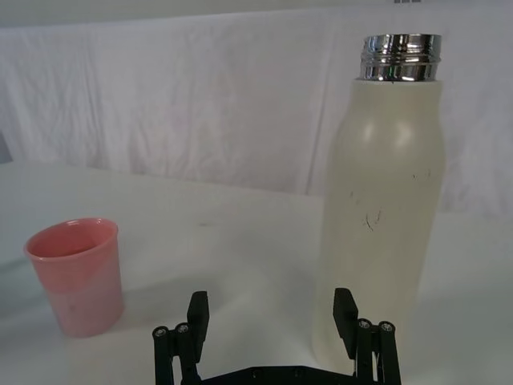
the cup distance from lens (inches) = 9.1
the cup size along longest axis (inches) = 3.9
the bottle camera depth (inches) = 6.5
